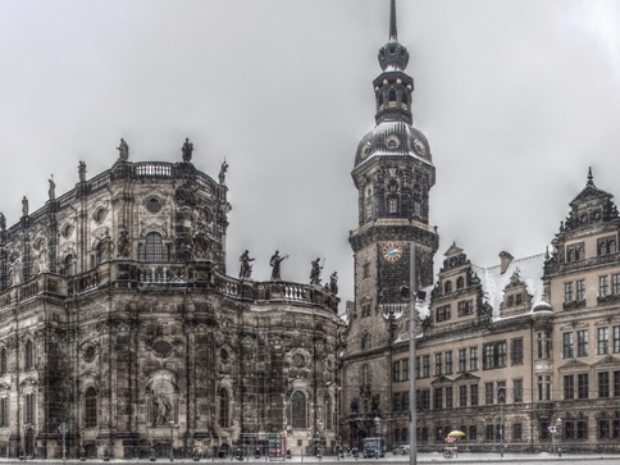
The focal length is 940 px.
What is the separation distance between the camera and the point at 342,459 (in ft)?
171

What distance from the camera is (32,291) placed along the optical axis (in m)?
59.1

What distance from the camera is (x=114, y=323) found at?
175 ft

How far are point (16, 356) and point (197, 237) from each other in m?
15.3

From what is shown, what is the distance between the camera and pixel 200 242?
55078 mm

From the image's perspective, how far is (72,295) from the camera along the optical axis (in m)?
57.6

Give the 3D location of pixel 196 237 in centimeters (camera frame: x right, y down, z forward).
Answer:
(-653, 30, 5490)

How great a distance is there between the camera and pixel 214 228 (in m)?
63.0

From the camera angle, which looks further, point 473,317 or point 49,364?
point 473,317

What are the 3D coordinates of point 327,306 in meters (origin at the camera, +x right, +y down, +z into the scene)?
(1.11, 4.76, 60.48)

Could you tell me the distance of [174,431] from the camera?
171 feet

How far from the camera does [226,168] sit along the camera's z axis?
64.3m

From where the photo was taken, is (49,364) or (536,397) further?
(536,397)

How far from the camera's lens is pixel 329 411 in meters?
60.3

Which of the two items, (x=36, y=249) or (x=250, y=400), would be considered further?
(x=36, y=249)

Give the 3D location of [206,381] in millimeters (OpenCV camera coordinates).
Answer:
(-5775, 8342, 53263)

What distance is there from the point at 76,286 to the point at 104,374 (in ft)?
22.0

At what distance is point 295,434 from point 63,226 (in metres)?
21.9

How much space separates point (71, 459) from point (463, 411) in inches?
1338

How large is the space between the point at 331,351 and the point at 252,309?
6089 millimetres

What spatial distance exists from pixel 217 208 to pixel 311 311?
10283 millimetres
